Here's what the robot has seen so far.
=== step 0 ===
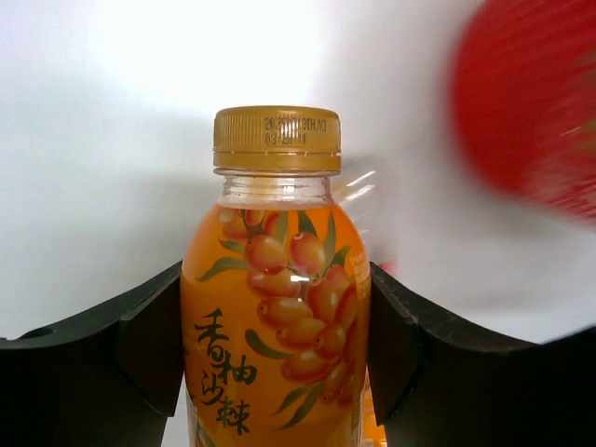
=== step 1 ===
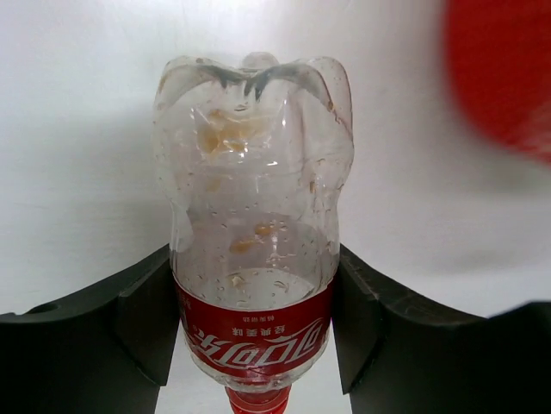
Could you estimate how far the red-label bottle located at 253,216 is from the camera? 10.0 cm, roughly.
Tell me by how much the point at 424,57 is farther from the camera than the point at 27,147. About 3.6 cm.
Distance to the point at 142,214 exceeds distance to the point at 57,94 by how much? 3.3 cm.
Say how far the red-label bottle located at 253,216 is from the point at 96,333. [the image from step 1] ~4.9 cm
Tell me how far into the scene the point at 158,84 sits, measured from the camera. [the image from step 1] Looks like 16.7 cm.
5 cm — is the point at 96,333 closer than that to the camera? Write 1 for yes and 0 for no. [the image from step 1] 0
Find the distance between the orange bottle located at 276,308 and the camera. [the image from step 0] I'd say 9.2 cm.
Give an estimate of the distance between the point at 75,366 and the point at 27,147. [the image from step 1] About 14.8 cm, straight-line.
